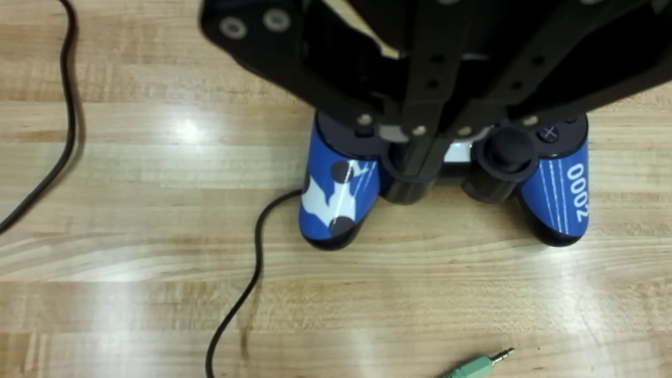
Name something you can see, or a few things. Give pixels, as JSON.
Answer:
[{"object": "green audio plug", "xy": [475, 367]}]

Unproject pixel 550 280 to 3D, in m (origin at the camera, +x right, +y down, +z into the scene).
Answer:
(0.111, 0.046, 0.200)

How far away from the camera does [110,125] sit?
0.686 ft

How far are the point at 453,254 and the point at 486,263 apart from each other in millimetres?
17

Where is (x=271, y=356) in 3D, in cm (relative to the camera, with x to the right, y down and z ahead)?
(-3.2, 7.9, 18.5)

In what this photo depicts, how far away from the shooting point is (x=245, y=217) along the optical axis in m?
0.199

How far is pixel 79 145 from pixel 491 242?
0.225 metres

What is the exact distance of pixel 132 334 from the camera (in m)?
0.184

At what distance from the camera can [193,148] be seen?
208 millimetres

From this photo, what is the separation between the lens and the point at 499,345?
191mm

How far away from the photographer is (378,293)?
0.637 feet

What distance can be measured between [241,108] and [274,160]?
36 mm

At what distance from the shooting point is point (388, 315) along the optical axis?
19.2 centimetres

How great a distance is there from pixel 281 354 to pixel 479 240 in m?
0.116

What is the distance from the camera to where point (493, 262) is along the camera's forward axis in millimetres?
201
